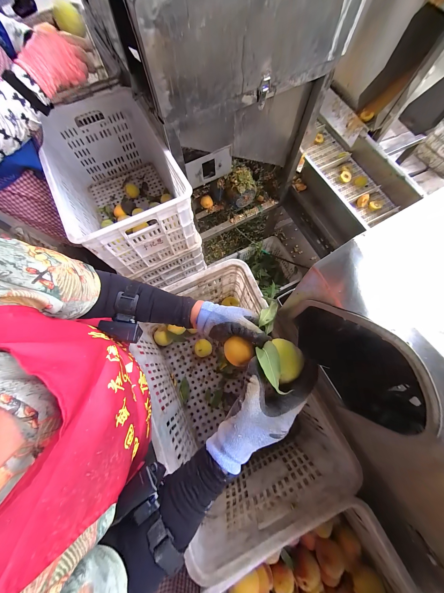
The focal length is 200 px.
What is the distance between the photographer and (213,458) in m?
0.256

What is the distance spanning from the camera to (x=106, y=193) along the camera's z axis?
2.940ft

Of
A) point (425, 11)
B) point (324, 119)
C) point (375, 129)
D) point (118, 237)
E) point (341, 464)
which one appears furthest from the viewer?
point (324, 119)

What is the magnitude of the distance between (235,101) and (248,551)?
1051 mm

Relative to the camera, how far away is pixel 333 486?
390mm

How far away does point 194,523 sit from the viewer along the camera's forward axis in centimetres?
25.2

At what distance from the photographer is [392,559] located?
0.351 m

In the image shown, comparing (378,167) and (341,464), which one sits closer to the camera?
(341,464)

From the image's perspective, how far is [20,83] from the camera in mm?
420

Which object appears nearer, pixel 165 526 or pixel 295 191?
pixel 165 526

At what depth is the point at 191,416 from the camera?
65.4cm

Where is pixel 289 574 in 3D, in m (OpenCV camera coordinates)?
(0.162, 0.666, 0.482)

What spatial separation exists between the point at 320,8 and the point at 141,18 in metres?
0.478

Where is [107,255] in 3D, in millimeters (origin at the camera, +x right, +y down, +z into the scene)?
(-365, -129, 639)

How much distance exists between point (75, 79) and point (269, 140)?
672mm

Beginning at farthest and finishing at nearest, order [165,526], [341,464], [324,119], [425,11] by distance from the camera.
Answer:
[324,119], [425,11], [341,464], [165,526]

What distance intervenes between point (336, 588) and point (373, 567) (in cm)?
13.1

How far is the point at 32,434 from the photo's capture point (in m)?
0.168

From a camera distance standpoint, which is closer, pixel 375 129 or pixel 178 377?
pixel 178 377

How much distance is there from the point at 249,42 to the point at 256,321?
68.6 cm

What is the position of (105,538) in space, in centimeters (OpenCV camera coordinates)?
(-14.3, 29.6, 24.6)

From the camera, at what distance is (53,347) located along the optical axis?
187 millimetres

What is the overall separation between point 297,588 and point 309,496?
31.1 cm
